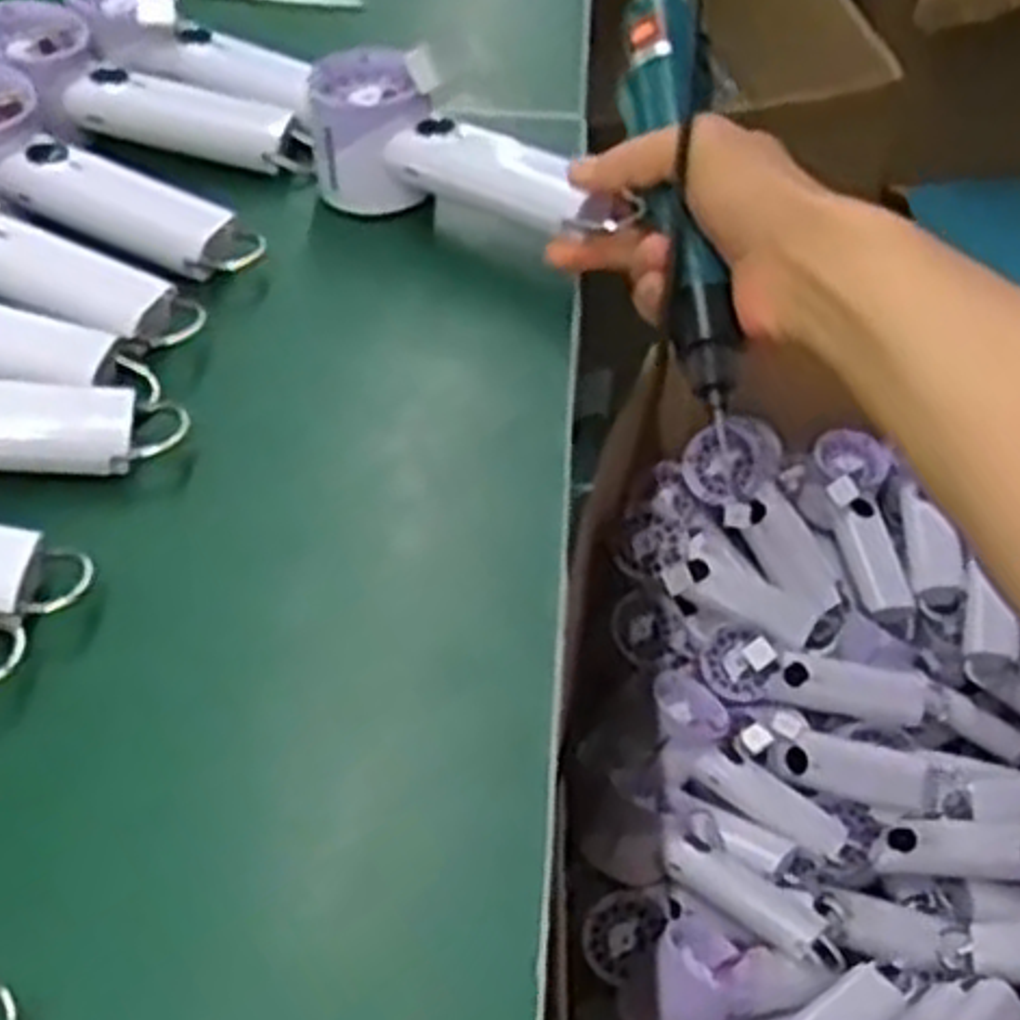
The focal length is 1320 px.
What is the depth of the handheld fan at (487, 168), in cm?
66.1
